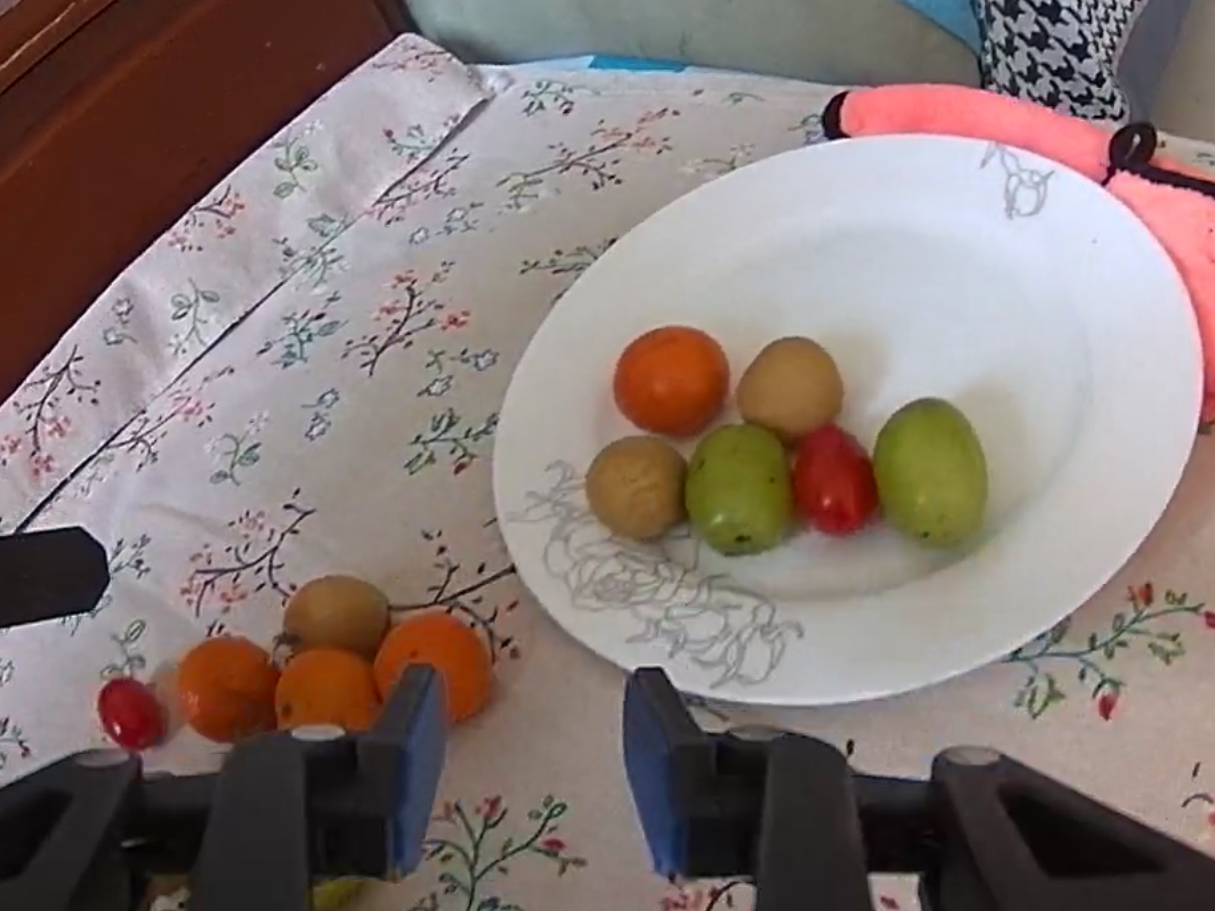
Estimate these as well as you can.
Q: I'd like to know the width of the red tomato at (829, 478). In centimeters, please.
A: 2.1cm or so.
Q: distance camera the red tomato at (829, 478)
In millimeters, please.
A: Maybe 236mm.
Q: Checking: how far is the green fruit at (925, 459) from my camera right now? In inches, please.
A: 8.6in, roughly.
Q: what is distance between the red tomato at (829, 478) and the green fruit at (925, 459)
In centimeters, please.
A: It comes to 2.6cm.
